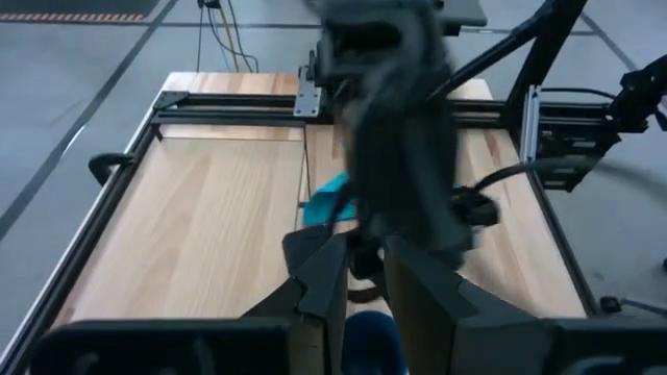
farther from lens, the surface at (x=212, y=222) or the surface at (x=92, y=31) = The surface at (x=92, y=31).
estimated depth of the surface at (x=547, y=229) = 0.560 metres.
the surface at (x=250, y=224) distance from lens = 0.564 metres.
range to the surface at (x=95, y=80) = 2.113 metres.
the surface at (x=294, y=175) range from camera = 0.642 metres.
